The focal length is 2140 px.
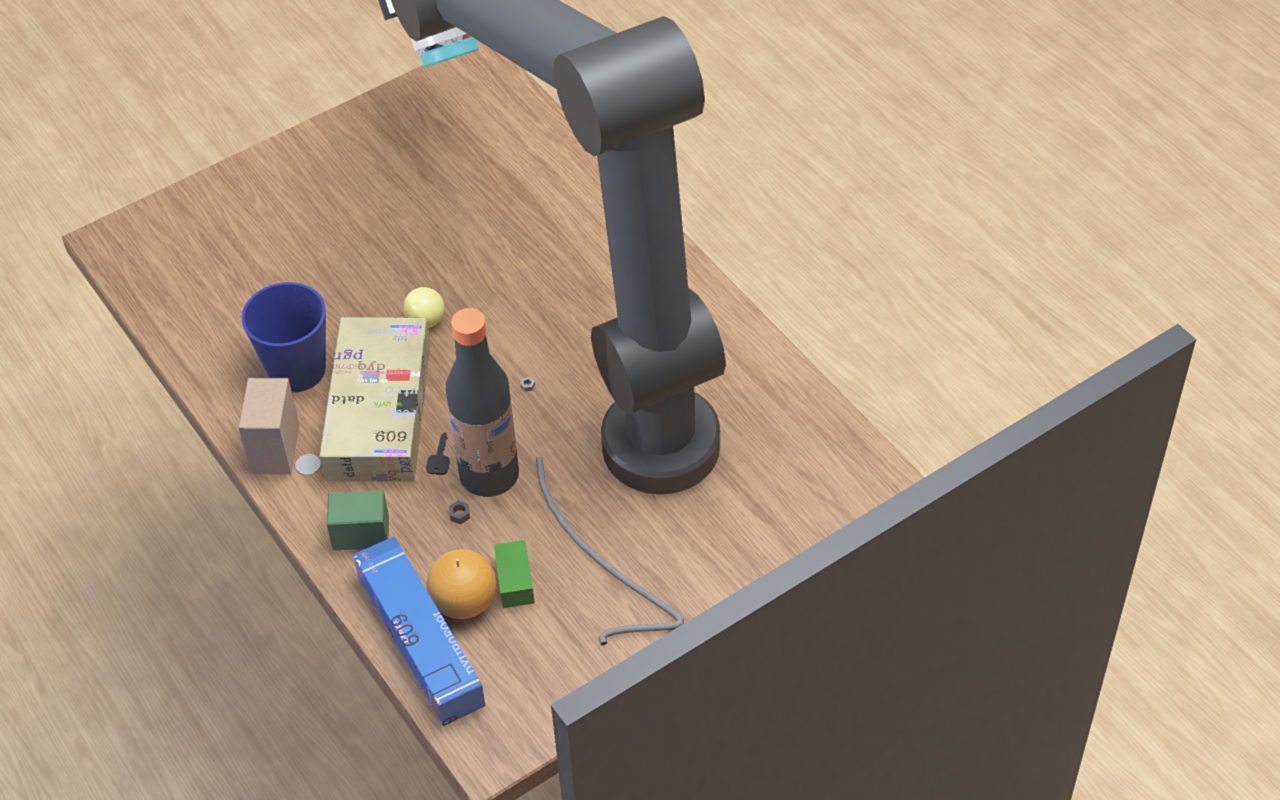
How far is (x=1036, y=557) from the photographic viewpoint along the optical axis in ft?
5.64

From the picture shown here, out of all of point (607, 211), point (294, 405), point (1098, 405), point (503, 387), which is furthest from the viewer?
point (294, 405)

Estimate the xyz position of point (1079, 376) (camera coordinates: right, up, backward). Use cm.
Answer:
(61.9, 3.3, -301.3)

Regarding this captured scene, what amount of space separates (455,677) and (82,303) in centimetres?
143.8

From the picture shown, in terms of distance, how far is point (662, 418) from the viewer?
2.04 metres

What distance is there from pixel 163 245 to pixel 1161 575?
135.1 centimetres

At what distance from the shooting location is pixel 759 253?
10.419 feet

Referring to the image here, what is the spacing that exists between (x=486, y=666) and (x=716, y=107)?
62.22 inches

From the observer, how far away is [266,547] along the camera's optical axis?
9.411ft

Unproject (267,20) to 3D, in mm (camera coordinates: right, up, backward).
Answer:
(-615, 626, -3530)

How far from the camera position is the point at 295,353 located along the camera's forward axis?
2133mm

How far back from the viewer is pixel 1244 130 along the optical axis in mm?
3308

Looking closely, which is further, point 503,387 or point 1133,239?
point 1133,239

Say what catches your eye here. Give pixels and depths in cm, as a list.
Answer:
- bottle (480, 411): 199.9 cm

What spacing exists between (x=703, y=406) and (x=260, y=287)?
512mm

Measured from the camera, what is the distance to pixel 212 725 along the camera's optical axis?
8.858ft

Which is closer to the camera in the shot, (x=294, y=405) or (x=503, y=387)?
(x=503, y=387)

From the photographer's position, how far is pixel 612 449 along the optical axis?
2094 millimetres
